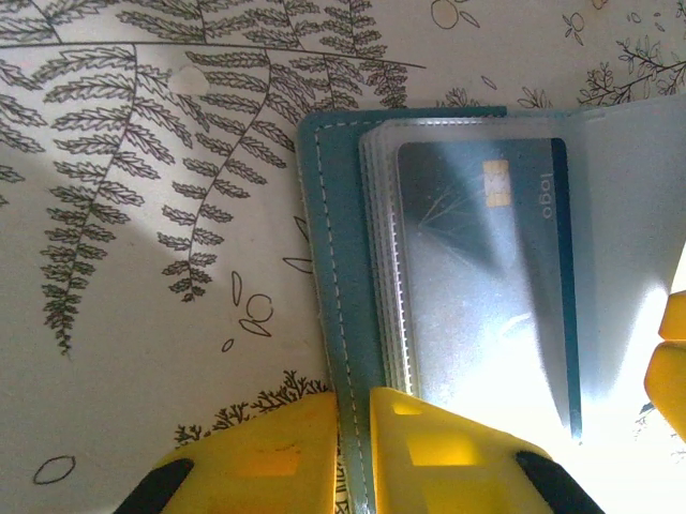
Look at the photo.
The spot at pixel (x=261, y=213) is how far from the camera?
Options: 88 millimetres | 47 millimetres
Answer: 88 millimetres
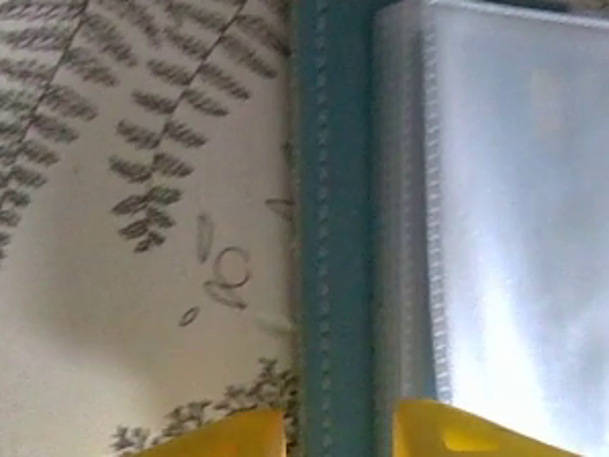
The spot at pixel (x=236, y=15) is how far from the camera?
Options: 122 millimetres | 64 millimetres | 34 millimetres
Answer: 122 millimetres
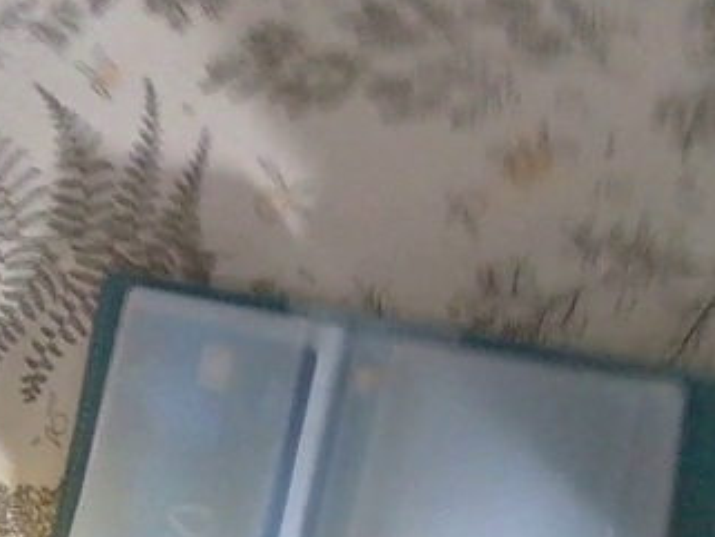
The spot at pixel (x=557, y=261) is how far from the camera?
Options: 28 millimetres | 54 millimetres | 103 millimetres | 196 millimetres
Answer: 196 millimetres
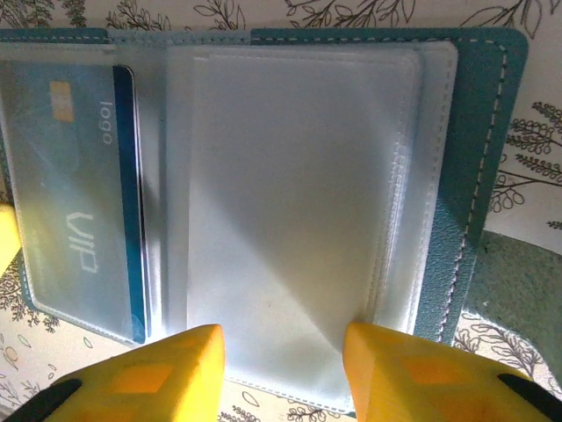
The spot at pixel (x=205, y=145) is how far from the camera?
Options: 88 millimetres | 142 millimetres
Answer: 88 millimetres
